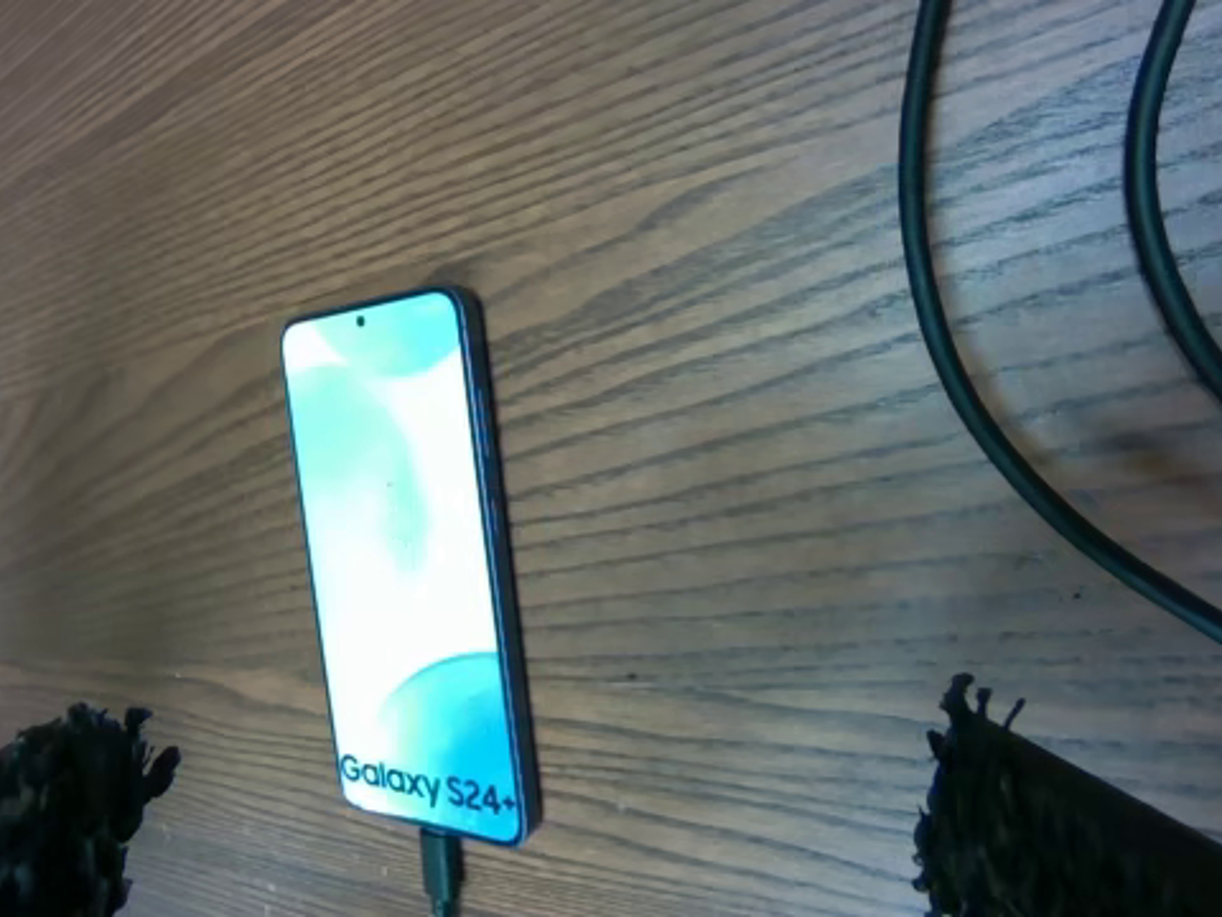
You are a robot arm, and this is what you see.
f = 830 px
Tell me how long the phone at pixel (388,396) is, end to end.
=> ~156mm.
How much distance separates the camera from the phone at pixel (388,396)?
=> ~238mm.
